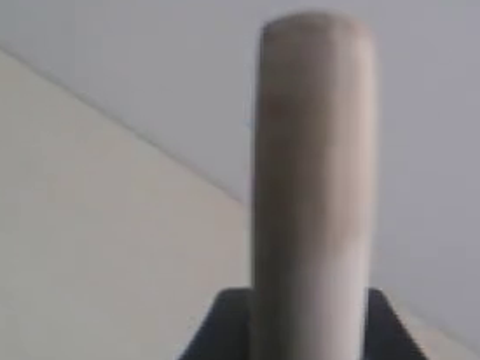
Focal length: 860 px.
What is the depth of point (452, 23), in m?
0.52
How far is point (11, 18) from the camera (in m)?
0.57
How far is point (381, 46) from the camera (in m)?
0.53
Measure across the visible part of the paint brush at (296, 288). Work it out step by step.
True size: about 1.1 cm
Edge pixels: (252, 288), (367, 290)
Size in pixels = sqrt((367 - 252)^2 + (290 - 288)^2) = 115 px
